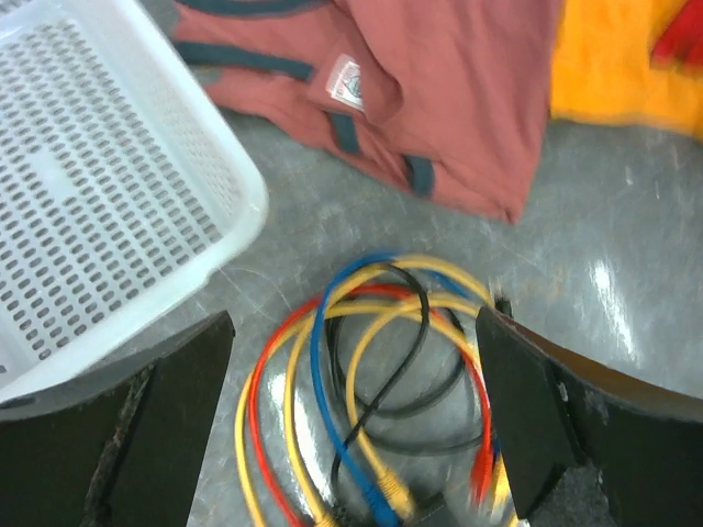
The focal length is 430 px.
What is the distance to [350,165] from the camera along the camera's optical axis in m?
0.378

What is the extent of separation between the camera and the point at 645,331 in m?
0.367

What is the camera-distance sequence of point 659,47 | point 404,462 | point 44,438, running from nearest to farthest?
point 44,438 < point 404,462 < point 659,47

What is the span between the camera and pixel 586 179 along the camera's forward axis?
0.390 m

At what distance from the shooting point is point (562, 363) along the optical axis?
98mm

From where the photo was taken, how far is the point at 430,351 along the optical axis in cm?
35.5

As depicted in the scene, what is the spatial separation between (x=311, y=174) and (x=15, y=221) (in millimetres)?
247

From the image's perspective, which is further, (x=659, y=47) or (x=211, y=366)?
(x=659, y=47)

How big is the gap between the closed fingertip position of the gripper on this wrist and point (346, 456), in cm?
21.2

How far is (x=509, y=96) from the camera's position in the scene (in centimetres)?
36.5

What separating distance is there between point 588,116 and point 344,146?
0.211 meters

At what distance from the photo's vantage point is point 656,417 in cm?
6.2

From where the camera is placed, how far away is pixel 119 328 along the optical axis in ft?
0.795

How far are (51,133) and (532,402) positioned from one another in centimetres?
42.6

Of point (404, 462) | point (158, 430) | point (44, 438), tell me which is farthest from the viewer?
point (404, 462)

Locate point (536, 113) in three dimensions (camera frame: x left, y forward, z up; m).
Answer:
(-0.150, 0.360, 0.128)

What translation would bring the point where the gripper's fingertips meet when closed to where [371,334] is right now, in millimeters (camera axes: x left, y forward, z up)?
(-13, 193, -36)

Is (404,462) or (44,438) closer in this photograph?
(44,438)

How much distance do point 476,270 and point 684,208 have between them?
8.17 inches

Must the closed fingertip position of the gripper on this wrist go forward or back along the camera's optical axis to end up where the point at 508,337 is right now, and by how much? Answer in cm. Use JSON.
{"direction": "back", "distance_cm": 2.7}

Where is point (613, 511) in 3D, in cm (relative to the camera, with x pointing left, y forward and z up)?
(-4.3, 7.1, -4.1)

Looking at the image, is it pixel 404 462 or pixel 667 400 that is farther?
pixel 404 462

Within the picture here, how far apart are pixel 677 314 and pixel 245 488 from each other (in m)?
0.388

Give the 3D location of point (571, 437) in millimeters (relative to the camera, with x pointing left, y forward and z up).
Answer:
(-42, 84, -34)

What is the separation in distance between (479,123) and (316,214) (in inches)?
6.28

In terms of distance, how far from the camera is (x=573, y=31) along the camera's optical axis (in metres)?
0.350

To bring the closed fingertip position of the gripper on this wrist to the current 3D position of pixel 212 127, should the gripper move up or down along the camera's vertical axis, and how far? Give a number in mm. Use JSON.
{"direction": "up", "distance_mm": 104}
